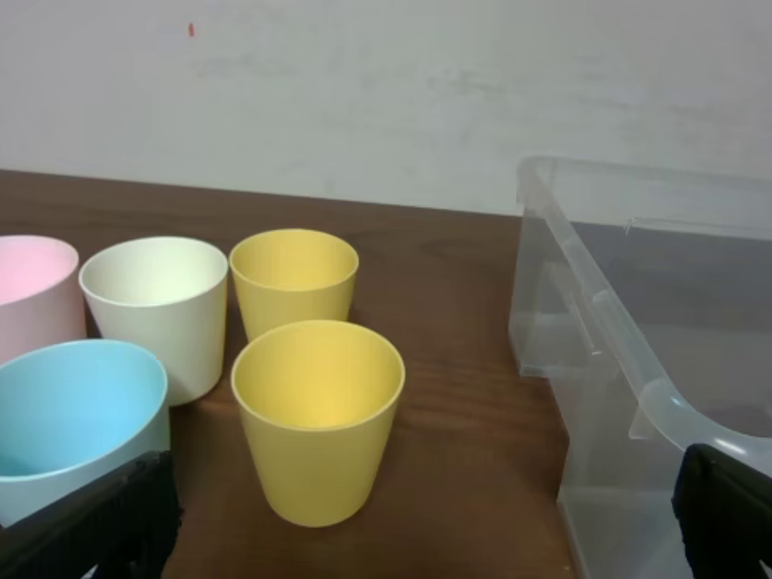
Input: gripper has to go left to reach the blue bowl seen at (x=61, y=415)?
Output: Yes
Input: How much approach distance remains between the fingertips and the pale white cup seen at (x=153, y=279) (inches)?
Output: The pale white cup seen at (x=153, y=279): 8.8 inches.
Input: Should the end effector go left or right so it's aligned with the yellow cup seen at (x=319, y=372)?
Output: It's left for the yellow cup seen at (x=319, y=372).
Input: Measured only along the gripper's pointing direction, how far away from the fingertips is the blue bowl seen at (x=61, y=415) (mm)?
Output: Close to 117 millimeters.
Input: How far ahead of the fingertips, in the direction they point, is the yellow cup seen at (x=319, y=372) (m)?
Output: Something like 0.155 meters.
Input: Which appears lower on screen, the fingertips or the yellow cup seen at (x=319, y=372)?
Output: The fingertips are lower in the frame.
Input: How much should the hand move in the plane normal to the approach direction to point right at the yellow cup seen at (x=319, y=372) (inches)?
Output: Move 2.0 inches left and 3.4 inches down.
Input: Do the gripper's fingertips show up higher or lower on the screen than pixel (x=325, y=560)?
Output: The gripper's fingertips are higher in the shot.
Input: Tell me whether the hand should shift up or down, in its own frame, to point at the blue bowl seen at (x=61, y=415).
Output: To aim directly at the blue bowl seen at (x=61, y=415), the end effector must shift, in its own frame, down.
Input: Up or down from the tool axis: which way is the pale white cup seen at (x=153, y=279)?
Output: The gripper should go down.
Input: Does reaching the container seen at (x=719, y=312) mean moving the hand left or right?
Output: Looks like right.
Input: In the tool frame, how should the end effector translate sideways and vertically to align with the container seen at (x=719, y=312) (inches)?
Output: Move the gripper 10.2 inches right and 5.6 inches down.
